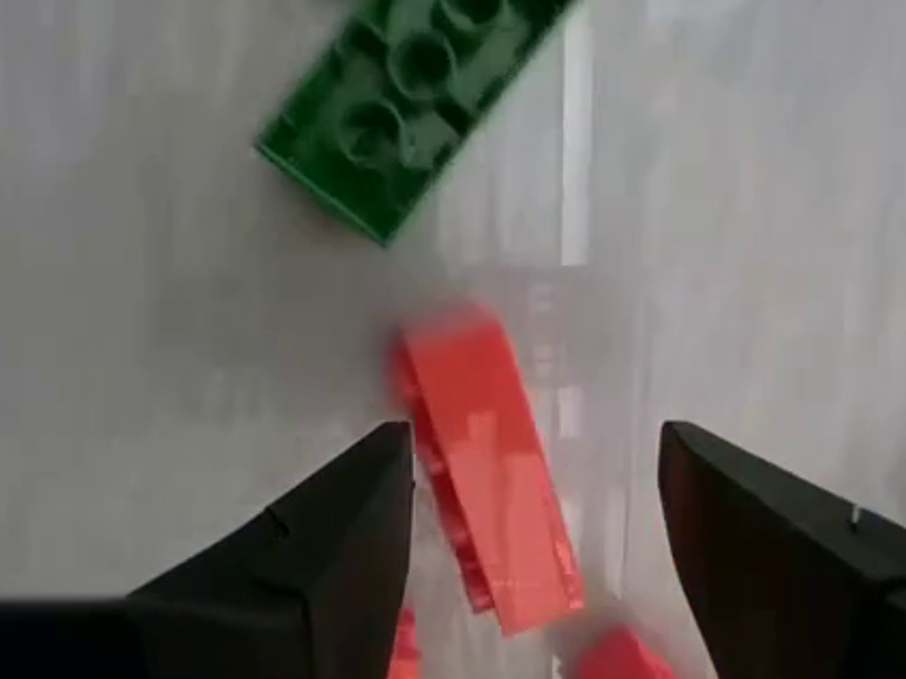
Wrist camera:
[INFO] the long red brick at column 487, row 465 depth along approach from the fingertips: 0.03 m
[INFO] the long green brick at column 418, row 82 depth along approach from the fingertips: 0.05 m
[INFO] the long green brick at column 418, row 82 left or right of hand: left
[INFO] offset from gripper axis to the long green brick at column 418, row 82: 0.02 m left, then 0.06 m up
